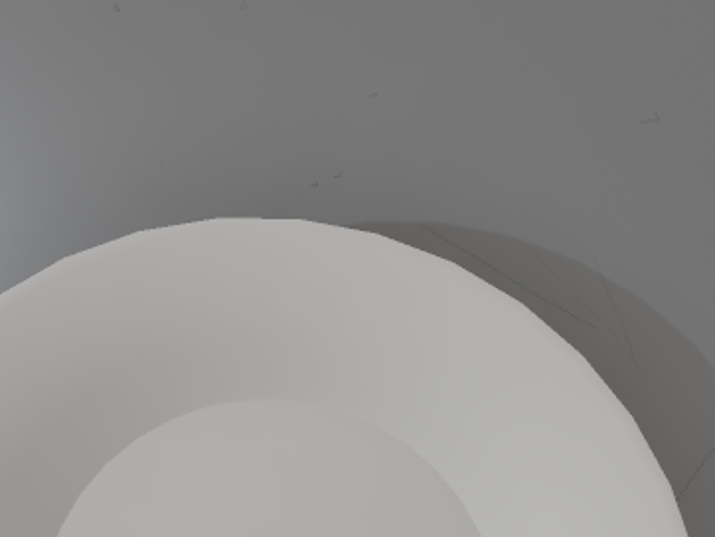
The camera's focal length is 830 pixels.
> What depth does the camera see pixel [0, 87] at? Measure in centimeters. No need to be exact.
about 20 cm
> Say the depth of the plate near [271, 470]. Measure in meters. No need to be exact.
about 0.19 m
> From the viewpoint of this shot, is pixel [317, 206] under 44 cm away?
yes
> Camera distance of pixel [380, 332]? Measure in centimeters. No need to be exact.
about 18 cm
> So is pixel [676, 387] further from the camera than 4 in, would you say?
yes
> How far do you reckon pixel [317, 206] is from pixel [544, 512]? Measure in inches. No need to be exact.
about 3 in
